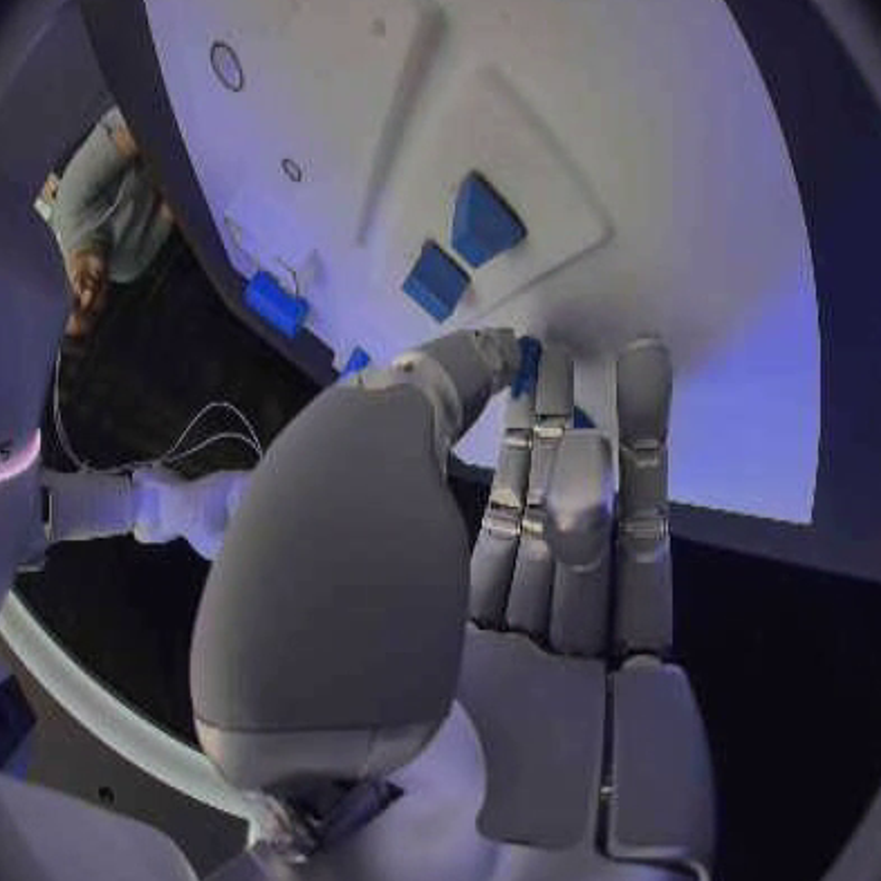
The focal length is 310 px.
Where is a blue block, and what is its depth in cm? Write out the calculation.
Position in the image: (485, 225)
Edges: (456, 197), (501, 250)
Size in the image = √((501 - 456)² + (250 - 197)²) = 70 px
Physical size ≈ 1.9 cm
Depth = focal length · physical size / size in the image = 310 · 1.9 / 70 = 8.4 cm
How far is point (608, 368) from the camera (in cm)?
12.2
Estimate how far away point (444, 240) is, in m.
0.107
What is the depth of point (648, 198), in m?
0.059
